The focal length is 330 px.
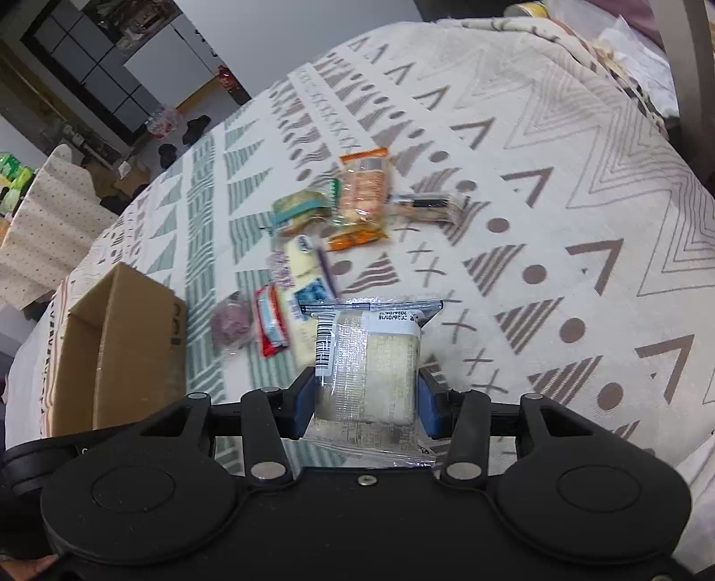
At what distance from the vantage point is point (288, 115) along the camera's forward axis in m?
0.42

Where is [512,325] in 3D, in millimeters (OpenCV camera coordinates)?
(91, 19, 193)

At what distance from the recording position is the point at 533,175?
228mm

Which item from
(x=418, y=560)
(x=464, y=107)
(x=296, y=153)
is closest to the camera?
(x=418, y=560)

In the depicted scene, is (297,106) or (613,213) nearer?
(613,213)

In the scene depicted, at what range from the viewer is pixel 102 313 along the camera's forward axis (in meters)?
0.31

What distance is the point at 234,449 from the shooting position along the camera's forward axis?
23.6 centimetres

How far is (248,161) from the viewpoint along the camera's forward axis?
0.42 m

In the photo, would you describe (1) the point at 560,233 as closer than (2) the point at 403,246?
Yes

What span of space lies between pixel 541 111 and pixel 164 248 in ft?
1.67

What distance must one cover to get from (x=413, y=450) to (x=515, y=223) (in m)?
0.17

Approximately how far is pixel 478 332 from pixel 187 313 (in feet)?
0.99

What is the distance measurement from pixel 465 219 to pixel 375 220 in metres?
0.07

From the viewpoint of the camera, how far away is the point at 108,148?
7.472ft

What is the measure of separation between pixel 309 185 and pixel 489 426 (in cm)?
31.0

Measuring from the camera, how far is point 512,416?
8.8 centimetres

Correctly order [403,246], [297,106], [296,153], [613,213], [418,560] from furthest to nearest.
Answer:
[297,106] > [296,153] > [403,246] > [613,213] > [418,560]

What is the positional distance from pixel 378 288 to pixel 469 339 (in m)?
0.08

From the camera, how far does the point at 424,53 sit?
1.137 ft

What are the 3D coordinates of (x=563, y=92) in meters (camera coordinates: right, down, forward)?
(0.178, -0.182, 0.222)

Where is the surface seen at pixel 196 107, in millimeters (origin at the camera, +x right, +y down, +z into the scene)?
(-1283, -1411, 2005)

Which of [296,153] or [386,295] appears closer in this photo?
[386,295]

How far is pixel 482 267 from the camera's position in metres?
0.22
